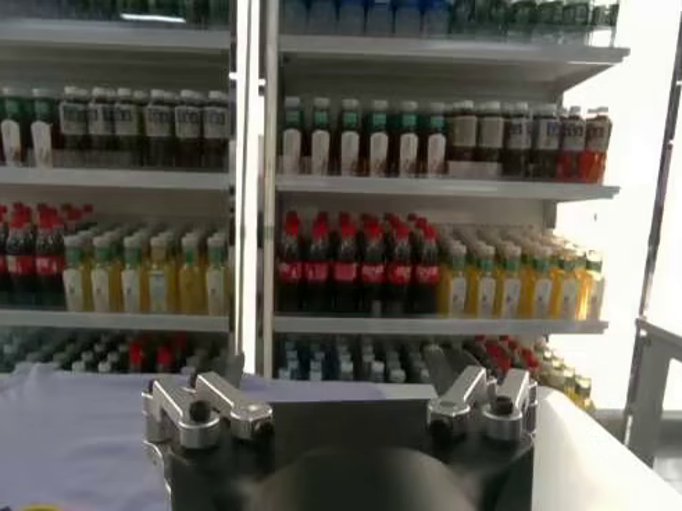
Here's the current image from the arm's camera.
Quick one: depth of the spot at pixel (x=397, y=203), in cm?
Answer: 148.5
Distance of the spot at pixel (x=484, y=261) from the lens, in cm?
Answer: 118.1
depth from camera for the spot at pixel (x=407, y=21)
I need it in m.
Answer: 1.159
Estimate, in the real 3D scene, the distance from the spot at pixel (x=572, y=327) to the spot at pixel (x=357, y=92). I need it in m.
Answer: 0.891
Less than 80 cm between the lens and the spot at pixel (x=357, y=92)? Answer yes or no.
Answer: No.
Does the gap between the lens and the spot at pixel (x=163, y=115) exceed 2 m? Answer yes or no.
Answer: No.
